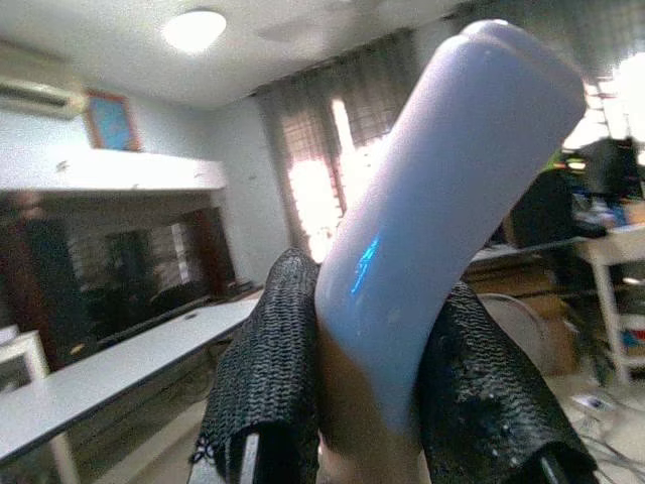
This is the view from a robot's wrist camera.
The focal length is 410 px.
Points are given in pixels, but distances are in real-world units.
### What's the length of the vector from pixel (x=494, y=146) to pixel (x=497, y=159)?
About 2 mm

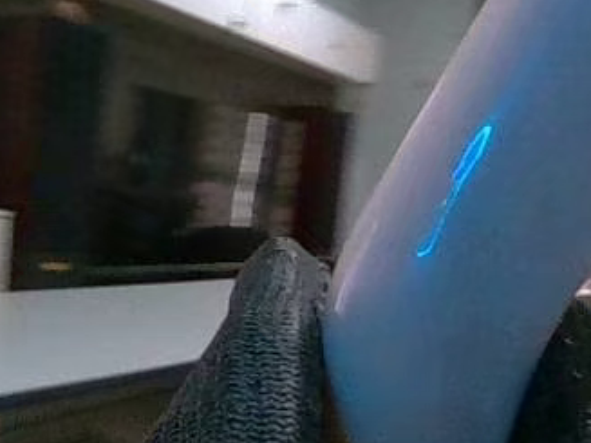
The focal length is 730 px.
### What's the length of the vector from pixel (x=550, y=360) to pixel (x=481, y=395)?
About 8 mm

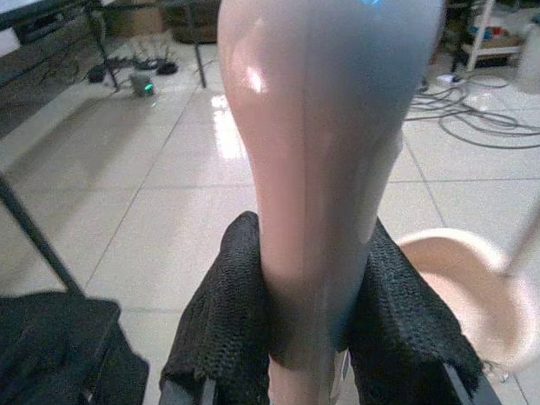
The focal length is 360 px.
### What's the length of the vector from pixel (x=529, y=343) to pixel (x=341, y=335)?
About 449 mm

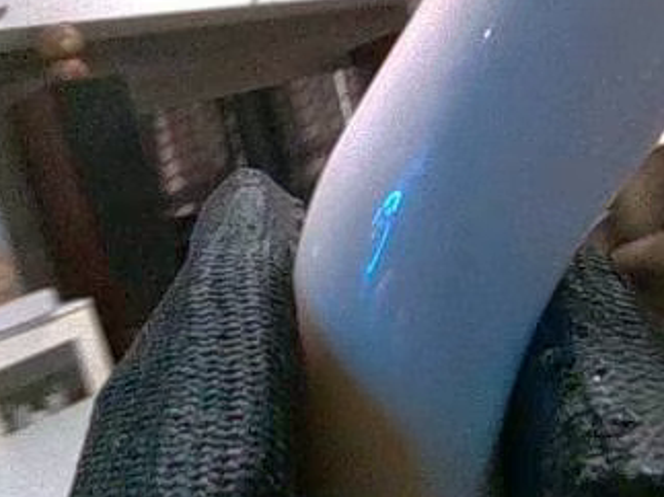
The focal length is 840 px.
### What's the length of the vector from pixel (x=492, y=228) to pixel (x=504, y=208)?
About 2 mm

